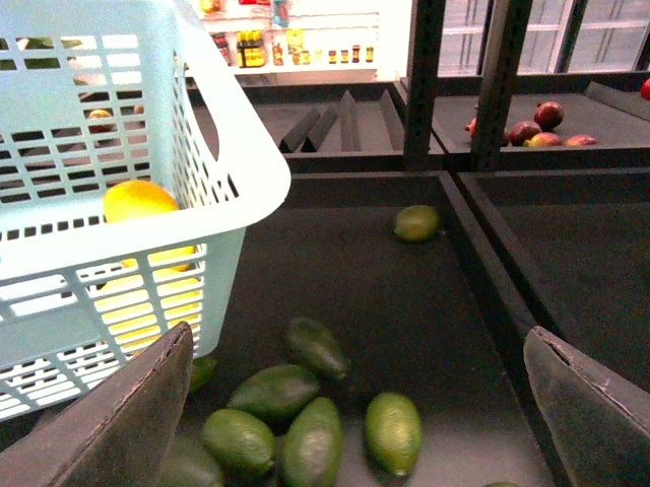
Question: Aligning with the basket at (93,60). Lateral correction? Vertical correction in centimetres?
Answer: left by 20.8 centimetres / up by 3.8 centimetres

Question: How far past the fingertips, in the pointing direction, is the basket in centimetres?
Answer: approx. 30.2 centimetres

